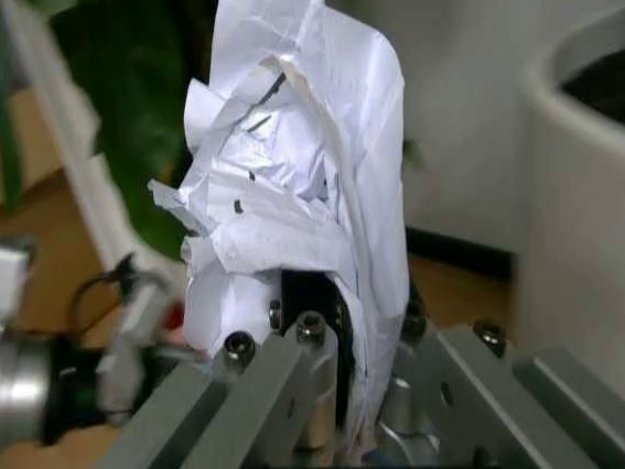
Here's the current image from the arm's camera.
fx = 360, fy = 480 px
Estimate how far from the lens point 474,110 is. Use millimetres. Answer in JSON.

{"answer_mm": 775}

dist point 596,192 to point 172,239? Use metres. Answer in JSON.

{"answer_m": 0.473}

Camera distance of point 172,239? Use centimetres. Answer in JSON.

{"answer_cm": 50.3}

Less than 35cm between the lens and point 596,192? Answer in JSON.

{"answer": true}

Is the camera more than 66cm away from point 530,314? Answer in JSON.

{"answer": false}

